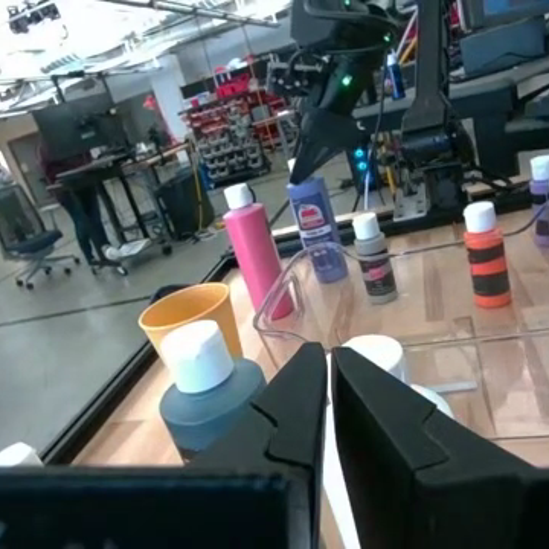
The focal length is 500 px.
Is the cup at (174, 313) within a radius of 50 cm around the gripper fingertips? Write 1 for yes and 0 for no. 1
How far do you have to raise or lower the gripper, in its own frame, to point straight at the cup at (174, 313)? 12.5 cm down
